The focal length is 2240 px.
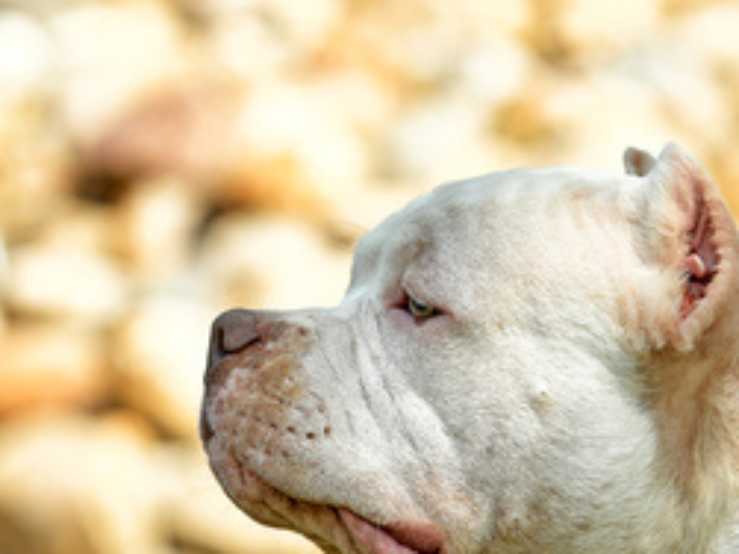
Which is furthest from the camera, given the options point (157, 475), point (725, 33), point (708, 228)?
point (725, 33)

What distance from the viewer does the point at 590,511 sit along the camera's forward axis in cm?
325

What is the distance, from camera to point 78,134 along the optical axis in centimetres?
1268

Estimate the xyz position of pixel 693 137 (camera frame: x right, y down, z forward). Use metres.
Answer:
(1.77, -0.76, 12.74)

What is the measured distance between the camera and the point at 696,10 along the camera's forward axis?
14.5 meters

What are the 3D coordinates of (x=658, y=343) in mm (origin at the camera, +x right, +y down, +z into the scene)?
(400, 94, 3196)

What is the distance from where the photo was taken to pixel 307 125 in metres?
12.5

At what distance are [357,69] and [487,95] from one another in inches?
38.2

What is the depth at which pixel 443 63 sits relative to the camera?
13.7m

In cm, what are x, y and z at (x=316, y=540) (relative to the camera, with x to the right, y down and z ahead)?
(-8, 41, 347)

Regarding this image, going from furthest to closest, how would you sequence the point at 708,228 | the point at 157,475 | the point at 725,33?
the point at 725,33, the point at 157,475, the point at 708,228

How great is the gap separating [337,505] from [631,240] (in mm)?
570

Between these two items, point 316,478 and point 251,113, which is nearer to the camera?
point 316,478

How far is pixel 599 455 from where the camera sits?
3238mm

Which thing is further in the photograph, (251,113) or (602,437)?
(251,113)

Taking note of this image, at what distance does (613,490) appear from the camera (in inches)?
127

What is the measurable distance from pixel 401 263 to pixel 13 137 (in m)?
9.30

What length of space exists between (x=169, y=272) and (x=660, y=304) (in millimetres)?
9082

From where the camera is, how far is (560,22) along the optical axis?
14.2 meters

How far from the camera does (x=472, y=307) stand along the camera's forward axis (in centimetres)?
331

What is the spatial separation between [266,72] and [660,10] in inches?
107

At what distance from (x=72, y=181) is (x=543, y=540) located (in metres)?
9.61

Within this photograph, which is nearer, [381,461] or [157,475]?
[381,461]
